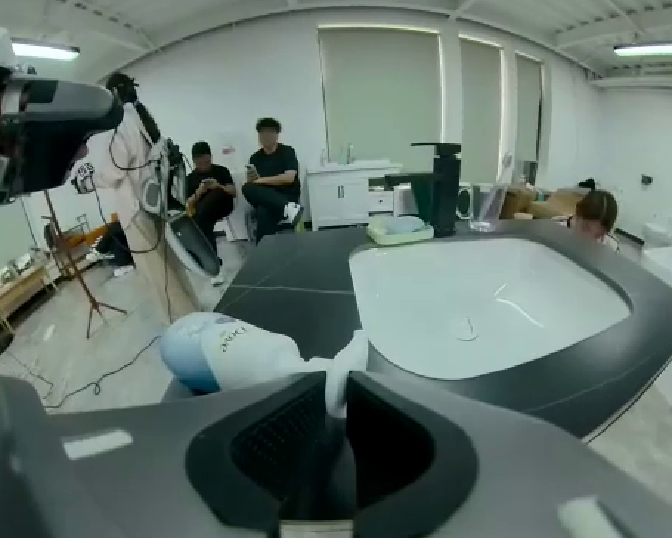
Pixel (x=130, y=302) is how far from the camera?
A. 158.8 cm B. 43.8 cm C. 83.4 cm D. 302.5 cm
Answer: A.
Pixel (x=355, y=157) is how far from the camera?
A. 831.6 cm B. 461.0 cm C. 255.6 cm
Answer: C.
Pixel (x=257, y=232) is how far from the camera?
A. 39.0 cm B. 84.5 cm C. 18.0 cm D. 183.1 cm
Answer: D.
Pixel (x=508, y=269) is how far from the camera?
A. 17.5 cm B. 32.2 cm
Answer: B.
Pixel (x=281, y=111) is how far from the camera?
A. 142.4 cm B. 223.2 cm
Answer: B.
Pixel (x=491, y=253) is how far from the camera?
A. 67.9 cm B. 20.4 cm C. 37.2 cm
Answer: C.
